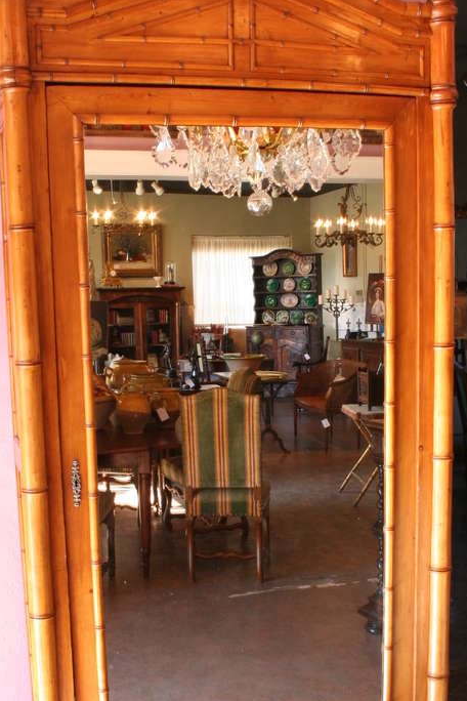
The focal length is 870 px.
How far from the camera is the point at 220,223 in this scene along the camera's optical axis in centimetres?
231

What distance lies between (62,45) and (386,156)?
80 centimetres

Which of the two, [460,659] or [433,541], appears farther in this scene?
[460,659]

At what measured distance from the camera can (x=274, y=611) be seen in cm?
226

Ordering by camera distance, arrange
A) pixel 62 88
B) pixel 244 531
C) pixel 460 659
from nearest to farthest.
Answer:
pixel 62 88 < pixel 244 531 < pixel 460 659

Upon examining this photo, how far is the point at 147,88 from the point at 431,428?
42.0 inches

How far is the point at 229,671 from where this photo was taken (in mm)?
2206

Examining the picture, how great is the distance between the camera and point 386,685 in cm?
222

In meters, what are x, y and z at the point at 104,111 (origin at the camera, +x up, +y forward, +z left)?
(0.53, 1.97, 0.29)

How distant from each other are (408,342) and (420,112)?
0.56 m

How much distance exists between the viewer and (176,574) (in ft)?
7.24

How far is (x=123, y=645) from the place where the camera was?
207 centimetres

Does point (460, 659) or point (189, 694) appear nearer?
point (189, 694)

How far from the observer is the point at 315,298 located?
7.86 ft

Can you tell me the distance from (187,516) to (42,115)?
1.06 m

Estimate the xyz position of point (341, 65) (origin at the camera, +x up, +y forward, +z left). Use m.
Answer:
(0.67, 2.11, -0.25)

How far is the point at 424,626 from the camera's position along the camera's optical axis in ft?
7.26

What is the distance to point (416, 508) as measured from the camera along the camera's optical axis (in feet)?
7.27

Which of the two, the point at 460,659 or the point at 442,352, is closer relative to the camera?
the point at 442,352

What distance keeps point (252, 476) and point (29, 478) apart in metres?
0.66

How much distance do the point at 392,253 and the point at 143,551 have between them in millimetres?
966

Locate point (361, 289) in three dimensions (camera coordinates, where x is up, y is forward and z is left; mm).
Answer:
(155, 2271, -329)

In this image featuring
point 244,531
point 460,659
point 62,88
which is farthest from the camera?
point 460,659
